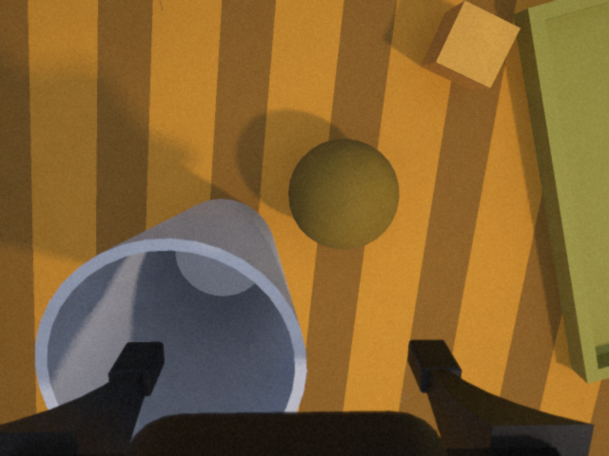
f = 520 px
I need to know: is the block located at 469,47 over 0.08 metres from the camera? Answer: Yes.
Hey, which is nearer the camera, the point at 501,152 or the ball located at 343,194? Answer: ball located at 343,194
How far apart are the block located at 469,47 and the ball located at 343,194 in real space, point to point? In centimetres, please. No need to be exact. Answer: 8
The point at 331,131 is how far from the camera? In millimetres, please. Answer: 229
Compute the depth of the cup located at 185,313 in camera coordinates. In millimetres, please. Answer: 217
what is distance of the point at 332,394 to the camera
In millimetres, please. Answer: 260
